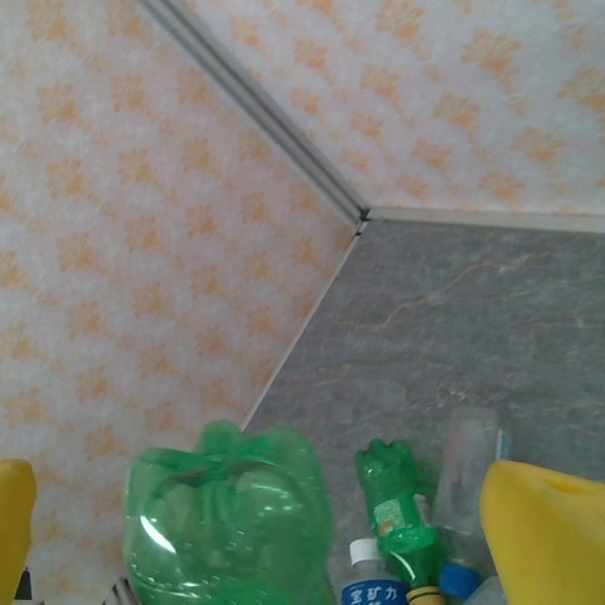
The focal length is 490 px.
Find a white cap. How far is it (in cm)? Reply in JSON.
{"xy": [363, 548], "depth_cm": 47.7}
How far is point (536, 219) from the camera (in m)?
0.603
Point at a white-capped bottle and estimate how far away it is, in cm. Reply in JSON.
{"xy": [369, 582], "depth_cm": 44.0}
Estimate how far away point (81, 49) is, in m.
0.614
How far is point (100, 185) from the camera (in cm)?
65.6
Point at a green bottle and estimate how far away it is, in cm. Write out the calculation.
Position in the image: (409, 542)
Endpoints: (375, 532), (427, 516)
Apparent size = √((427 − 375)² + (532 − 516)²) = 54 px
Real size ≈ 5.0 cm
Distance = focal length × real size / apparent size = 490 × 5.0 / 54 = 45.4 cm
